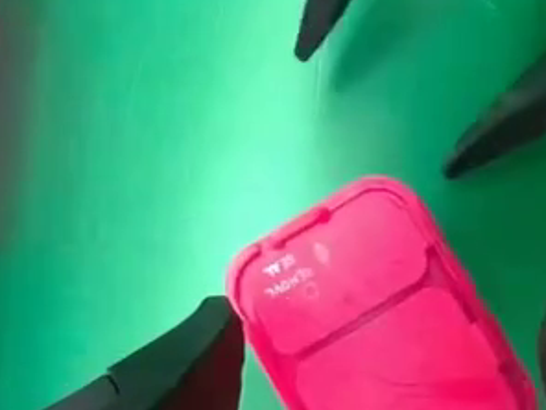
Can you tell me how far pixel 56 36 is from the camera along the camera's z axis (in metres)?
0.235

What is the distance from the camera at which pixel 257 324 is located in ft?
0.424

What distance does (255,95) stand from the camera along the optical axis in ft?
0.723

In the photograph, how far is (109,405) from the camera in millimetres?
67

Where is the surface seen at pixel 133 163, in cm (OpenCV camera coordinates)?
(-5.0, -1.5, 22.5)

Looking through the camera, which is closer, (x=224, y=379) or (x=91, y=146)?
(x=224, y=379)

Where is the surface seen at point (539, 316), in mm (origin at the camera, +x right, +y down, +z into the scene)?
(92, 38, 196)

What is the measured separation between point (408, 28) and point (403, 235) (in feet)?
0.381

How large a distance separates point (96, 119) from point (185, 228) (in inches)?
2.09

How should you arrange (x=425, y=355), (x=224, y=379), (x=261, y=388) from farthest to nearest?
(x=261, y=388) → (x=425, y=355) → (x=224, y=379)

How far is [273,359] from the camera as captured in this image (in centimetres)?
12.8

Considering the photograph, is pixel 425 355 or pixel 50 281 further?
pixel 50 281

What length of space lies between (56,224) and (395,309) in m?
0.148

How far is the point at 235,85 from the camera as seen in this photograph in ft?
0.728

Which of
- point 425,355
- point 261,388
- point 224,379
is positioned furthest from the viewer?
point 261,388

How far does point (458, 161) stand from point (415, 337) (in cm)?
8.3

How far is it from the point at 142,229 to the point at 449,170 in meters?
0.111

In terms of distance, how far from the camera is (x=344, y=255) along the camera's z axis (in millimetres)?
126

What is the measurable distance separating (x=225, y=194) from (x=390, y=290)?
0.106m

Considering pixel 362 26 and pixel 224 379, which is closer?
pixel 224 379

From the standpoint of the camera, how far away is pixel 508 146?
0.559 feet

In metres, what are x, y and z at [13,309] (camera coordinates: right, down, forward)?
(-0.094, 0.038, 0.226)

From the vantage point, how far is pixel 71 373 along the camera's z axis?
0.220 meters
